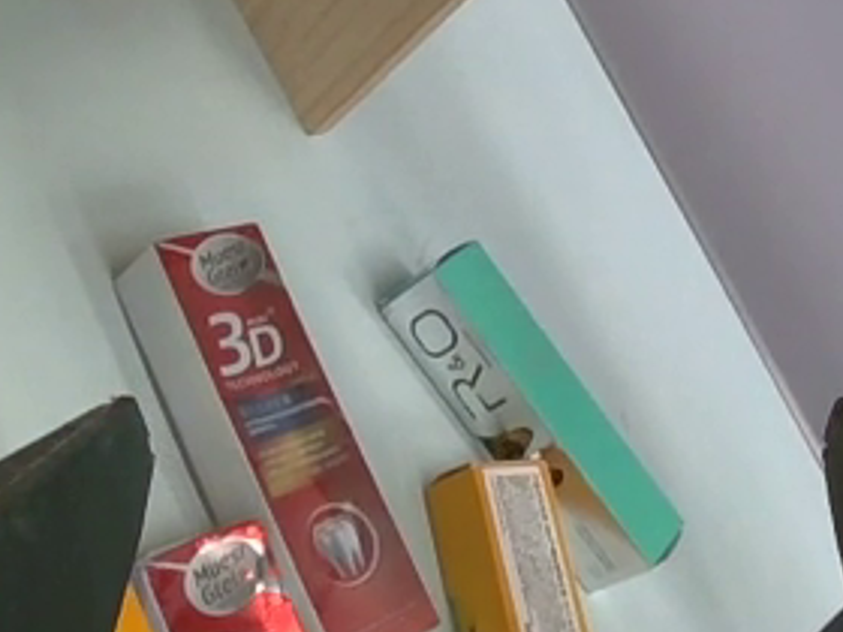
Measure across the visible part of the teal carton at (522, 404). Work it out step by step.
Real size ≈ 18.4 cm
Endpoints: (427, 274), (644, 569)
Size in the image = sqrt((644 - 427)^2 + (569 - 274)^2) = 366 px
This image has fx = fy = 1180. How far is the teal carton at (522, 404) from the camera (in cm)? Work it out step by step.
Distance = focal length * real size / size in the image = 1180 * 18.4 / 366 = 59.3 cm
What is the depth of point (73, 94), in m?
0.544
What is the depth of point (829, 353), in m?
0.871
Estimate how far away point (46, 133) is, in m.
0.525
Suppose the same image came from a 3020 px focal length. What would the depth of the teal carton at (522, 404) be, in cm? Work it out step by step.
Distance = focal length * real size / size in the image = 3020 * 18.4 / 366 = 151.8 cm
